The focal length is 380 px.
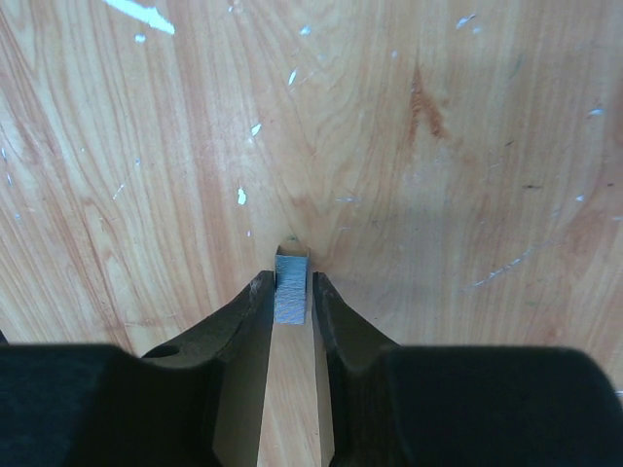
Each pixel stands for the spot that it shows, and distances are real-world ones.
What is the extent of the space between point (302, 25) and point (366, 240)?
0.077m

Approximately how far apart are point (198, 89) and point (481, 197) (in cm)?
10.5

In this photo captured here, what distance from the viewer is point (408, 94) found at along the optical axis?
12.0 cm

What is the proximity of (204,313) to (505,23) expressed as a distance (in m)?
0.157

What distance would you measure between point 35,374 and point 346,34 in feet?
0.375

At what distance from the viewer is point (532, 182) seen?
5.10 inches

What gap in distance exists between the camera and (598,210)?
13.2 cm

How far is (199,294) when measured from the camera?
0.167 meters

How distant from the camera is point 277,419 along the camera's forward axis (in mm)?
203

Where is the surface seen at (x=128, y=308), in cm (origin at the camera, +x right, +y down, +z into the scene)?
(-8.4, 3.6, 17.5)

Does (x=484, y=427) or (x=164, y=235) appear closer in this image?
(x=484, y=427)

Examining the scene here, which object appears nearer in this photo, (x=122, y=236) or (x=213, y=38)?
(x=213, y=38)

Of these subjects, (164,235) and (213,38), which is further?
(164,235)

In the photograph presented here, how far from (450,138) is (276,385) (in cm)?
14.2

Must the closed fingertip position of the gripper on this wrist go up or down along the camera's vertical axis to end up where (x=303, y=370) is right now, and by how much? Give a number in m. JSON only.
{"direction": "down", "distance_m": 0.048}

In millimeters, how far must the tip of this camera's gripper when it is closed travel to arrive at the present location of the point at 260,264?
16

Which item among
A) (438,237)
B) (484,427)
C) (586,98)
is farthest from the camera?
(438,237)

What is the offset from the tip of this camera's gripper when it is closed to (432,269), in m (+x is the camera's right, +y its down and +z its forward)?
(0.055, -0.004, 0.001)

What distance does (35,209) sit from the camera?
0.154 meters

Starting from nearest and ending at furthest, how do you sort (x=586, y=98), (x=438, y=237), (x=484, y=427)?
(x=484, y=427)
(x=586, y=98)
(x=438, y=237)

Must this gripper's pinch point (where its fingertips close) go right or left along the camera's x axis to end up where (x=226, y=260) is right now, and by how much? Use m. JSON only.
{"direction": "left", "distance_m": 0.028}

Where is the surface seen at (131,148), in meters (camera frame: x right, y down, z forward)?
(-0.065, -0.030, 0.138)

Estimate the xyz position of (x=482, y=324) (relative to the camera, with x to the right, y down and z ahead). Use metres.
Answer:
(0.074, 0.040, 0.160)

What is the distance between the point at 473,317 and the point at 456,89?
9.4 cm

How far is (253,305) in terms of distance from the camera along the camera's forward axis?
10.7cm

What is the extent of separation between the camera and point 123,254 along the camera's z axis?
16.1 centimetres

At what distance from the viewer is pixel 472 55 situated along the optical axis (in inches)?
4.47
